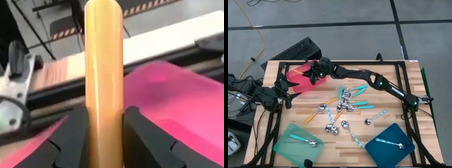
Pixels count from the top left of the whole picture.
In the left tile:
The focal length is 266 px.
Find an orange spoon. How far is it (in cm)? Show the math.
Pixel: (103, 80)
Edge pixels: (86, 107), (122, 107)
Span in pixels = 122 − 86 = 36 px
True span ≈ 1.4 cm
Distance = focal length × true span ÷ span in pixels = 266 × 1.4 ÷ 36 = 10.3 cm
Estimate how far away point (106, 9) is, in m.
0.114
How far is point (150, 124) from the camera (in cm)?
8.6
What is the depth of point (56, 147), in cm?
7.0
